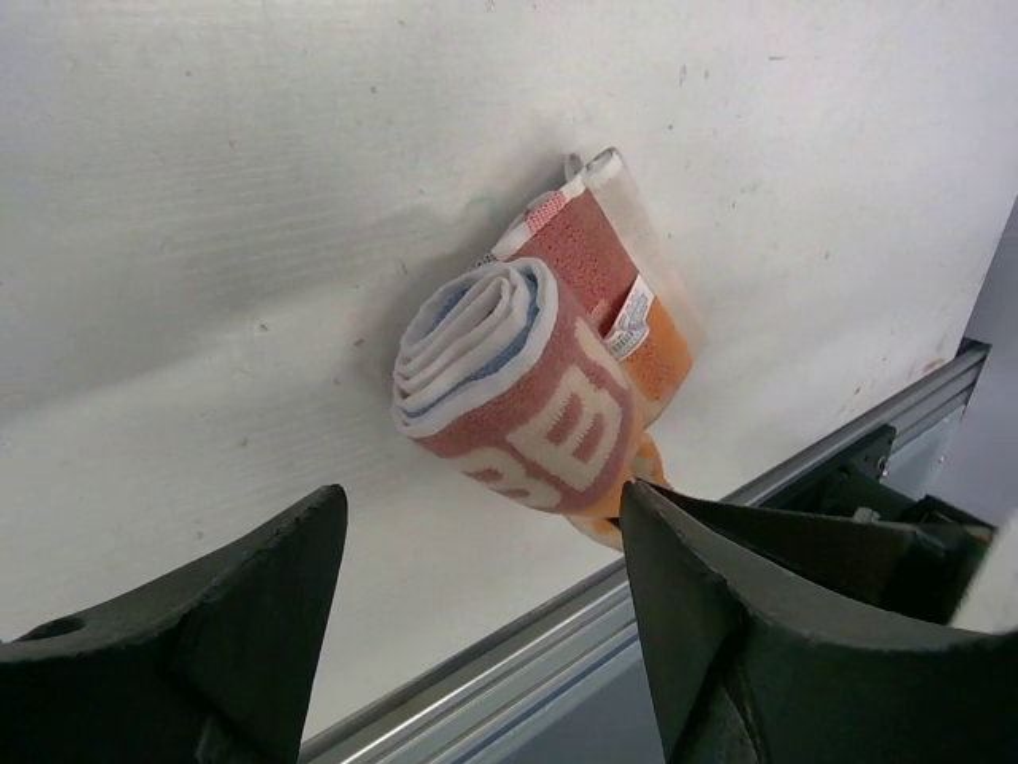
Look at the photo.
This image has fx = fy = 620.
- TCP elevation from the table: 9.0 cm
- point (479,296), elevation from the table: 3.9 cm
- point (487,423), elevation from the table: 5.9 cm
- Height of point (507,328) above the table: 5.5 cm
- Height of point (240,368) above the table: 0.0 cm
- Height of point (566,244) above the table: 2.3 cm
